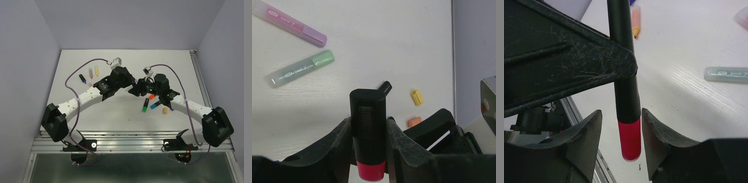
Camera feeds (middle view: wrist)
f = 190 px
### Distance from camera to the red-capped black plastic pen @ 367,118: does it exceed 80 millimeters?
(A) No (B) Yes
B

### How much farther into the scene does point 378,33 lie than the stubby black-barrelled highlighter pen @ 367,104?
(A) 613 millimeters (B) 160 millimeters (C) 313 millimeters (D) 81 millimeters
C

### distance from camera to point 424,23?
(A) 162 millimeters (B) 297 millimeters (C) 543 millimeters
C

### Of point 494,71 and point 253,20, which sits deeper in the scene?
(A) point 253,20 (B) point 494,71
B

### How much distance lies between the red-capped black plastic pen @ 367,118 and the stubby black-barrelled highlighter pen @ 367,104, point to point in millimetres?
11 millimeters

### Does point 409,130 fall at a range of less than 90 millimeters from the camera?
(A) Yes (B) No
B

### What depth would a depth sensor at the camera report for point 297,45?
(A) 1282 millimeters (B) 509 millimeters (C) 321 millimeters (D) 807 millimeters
C

